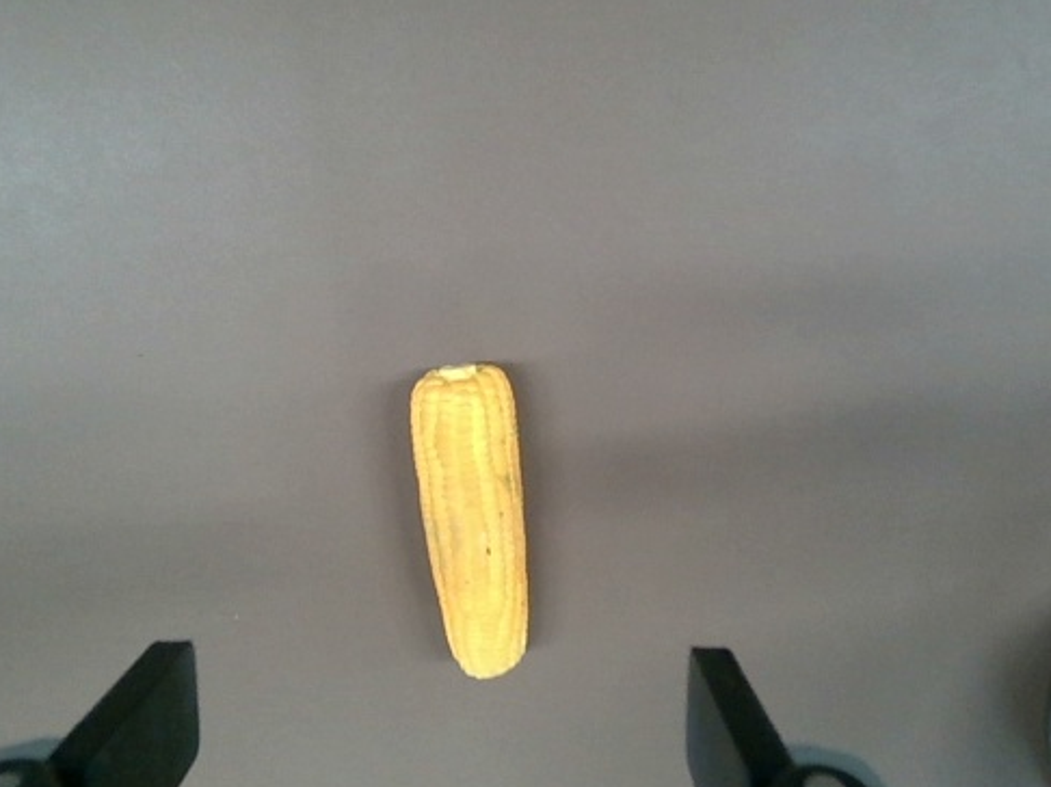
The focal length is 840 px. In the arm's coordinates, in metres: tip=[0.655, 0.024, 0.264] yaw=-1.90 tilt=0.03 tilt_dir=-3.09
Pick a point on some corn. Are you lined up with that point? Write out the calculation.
Corn: pixel (463, 403)
Going straight down, the gripper lands at: (470, 425)
Gap right in the picture ≈ -0.002 m
Gap up in the picture ≈ 0.010 m
Picture right, in the arm's axes = (cos(yaw), sin(yaw)) = (cos(-1.90), sin(-1.90)) = (-0.323, -0.946)
Picture up, in the arm's axes = (-sin(yaw), cos(yaw)) = (0.946, -0.323)
Move = gap right × picture right + gap up × picture up = -0.002 × (-0.323, -0.946) + 0.010 × (0.946, -0.323) = (0.010, -0.001) m
Target = tip + move = (0.655, 0.024) + (0.010, -0.001) = (0.665, 0.023) m
Length of the move = √(0.010² + (-0.001)²) = 0.010 m
Lined up (within 0.02 m)? 0.010 < 0.02, so yes
